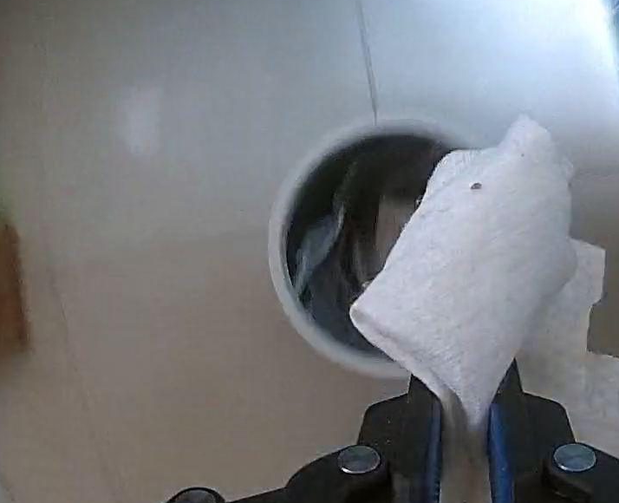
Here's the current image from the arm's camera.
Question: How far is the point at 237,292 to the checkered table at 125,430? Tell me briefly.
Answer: I can't tell, because I don't see any checkered table.

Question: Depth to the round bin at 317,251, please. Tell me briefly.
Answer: It's 536mm away.

